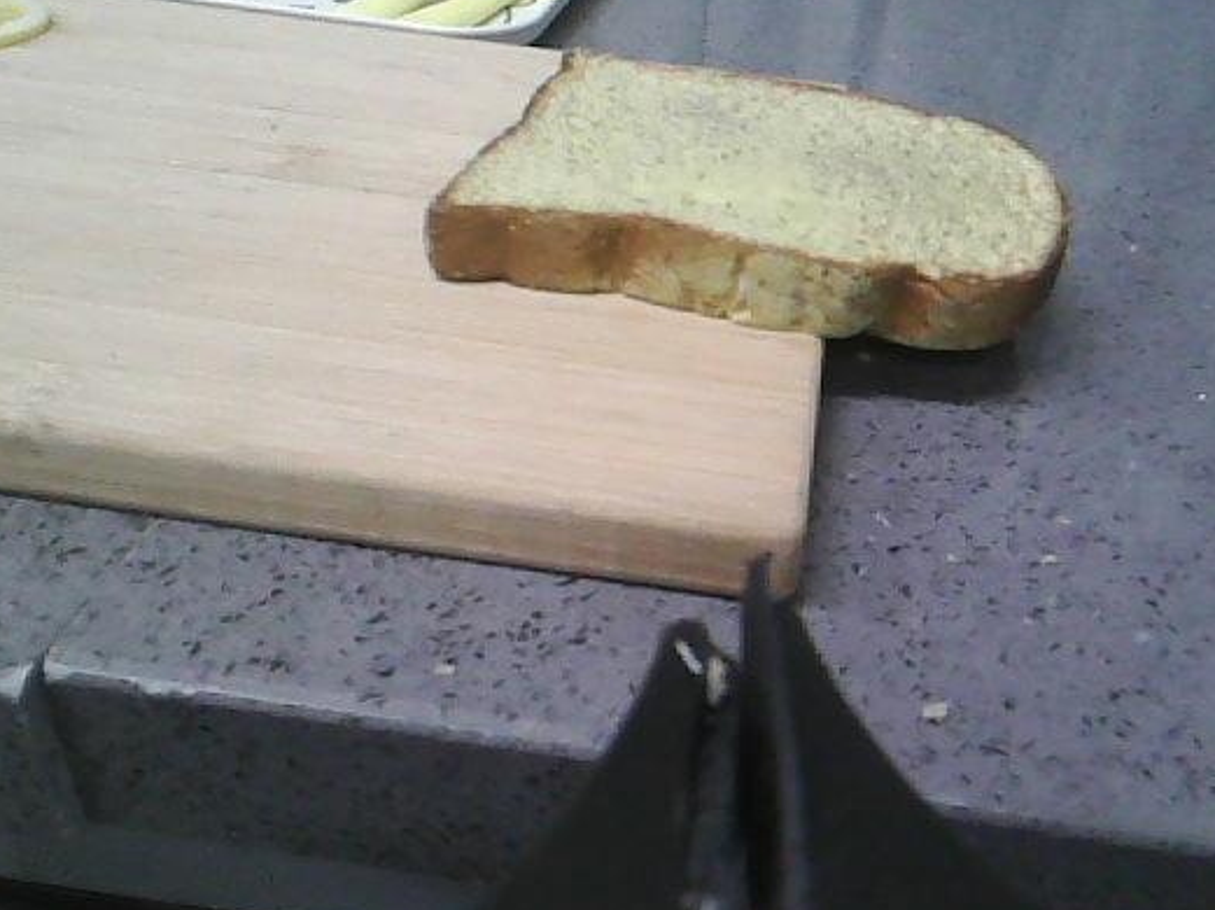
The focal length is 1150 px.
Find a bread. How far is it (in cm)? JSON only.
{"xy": [763, 201], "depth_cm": 27.3}
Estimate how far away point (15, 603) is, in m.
0.192
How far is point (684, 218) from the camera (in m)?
0.260
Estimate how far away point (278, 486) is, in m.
0.204
